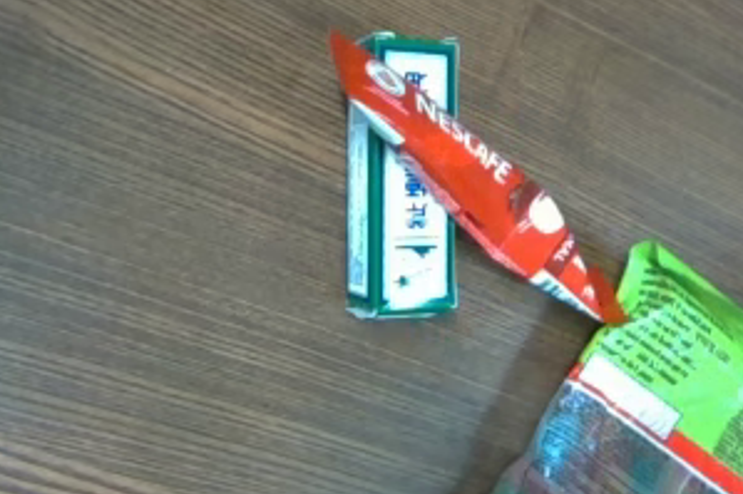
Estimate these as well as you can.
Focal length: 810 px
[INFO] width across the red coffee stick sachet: 2.7 cm
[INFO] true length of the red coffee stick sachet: 15.3 cm
